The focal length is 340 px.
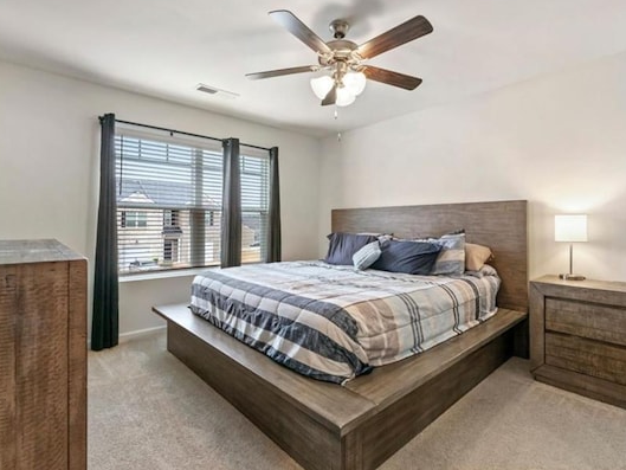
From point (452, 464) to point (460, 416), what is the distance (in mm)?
465

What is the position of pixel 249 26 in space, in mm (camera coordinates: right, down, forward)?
(-431, -1424, 2316)

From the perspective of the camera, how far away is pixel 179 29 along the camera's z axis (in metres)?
2.38

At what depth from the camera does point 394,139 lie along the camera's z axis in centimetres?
417

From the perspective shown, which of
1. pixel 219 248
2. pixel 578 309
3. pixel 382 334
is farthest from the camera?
pixel 219 248

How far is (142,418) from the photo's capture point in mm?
2142

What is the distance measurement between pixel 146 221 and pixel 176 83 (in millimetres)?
1463

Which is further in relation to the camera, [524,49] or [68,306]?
[524,49]

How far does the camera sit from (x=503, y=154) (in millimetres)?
3214

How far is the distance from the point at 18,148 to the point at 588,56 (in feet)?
15.8

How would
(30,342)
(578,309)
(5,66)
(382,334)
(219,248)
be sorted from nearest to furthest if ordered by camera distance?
(30,342), (382,334), (578,309), (5,66), (219,248)

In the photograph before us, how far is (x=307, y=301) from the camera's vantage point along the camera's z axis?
6.59 feet

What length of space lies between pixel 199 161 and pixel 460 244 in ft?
10.0

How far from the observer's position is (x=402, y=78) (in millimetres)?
2291

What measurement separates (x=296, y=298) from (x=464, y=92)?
2.75 meters

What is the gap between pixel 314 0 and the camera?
2018mm

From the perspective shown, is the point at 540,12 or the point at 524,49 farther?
the point at 524,49

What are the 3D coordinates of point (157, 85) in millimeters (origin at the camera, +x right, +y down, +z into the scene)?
(-1501, -1454, 3352)

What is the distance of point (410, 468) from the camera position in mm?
1660

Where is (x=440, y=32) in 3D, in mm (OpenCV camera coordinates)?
(892, -1407, 2296)

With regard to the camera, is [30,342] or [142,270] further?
[142,270]

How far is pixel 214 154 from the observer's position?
4.18 meters

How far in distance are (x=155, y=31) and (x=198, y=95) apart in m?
1.15
